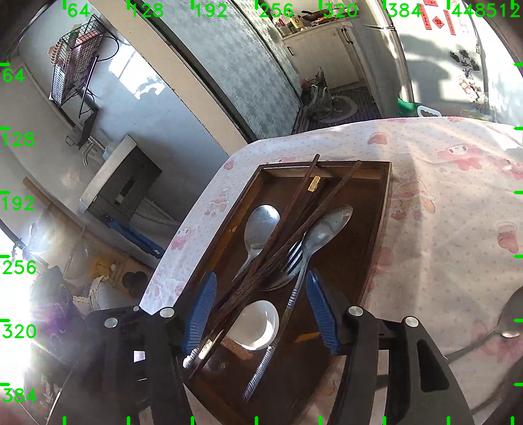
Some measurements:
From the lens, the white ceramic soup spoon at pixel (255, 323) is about 5.7in away.
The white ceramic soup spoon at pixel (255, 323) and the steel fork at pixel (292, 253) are 2.6in apart.
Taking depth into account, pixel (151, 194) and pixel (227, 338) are 44.8in apart.
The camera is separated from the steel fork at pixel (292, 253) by 6.7in.
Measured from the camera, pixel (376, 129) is 9.0in away.
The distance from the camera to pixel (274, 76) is 43.8in.
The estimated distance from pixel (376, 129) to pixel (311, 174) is 5.0in.
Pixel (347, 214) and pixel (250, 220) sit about 4.2in from each other.
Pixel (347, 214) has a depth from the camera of 5.8in.
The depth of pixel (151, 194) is 42.3in.
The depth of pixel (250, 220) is 8.7in.
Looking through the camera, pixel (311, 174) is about 9.0in away.
